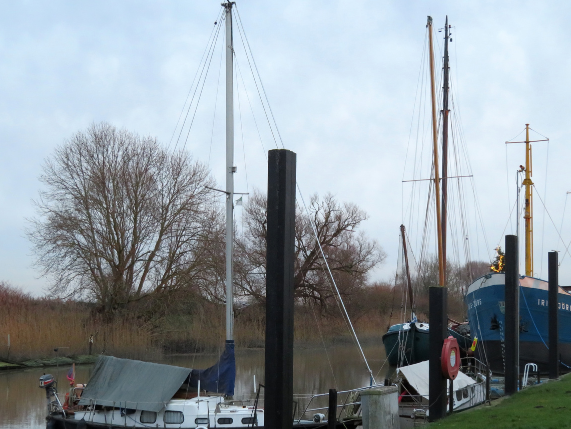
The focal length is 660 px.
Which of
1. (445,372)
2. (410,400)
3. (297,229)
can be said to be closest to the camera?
(445,372)

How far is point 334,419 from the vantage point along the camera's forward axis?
13032 mm

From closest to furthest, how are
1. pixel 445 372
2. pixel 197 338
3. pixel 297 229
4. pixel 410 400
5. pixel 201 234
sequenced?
pixel 445 372 < pixel 410 400 < pixel 197 338 < pixel 201 234 < pixel 297 229

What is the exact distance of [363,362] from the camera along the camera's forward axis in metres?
41.8

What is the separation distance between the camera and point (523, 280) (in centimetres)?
2853

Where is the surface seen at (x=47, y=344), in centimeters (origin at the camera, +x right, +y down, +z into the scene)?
(-1421, 777, 3971)

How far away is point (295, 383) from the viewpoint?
29851 mm

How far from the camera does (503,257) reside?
109 feet

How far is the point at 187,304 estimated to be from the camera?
4422cm

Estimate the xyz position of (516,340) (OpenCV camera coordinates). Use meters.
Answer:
(6.25, 3.40, 17.61)

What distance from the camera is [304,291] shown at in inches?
2267

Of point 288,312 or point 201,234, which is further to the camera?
point 201,234

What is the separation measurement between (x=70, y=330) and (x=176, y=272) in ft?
25.2

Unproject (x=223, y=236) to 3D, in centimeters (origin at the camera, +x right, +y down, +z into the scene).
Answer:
(-394, 139, 4197)

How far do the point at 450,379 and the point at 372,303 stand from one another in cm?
4846

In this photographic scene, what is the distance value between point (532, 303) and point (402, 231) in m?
14.0

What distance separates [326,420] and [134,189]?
99.3 feet

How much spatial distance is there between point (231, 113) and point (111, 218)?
86.6 ft

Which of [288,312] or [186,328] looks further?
[186,328]

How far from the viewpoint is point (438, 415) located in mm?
14307

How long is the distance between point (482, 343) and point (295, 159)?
58.3 feet

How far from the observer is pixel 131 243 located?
4419 cm

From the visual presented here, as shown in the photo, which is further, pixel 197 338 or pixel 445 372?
pixel 197 338
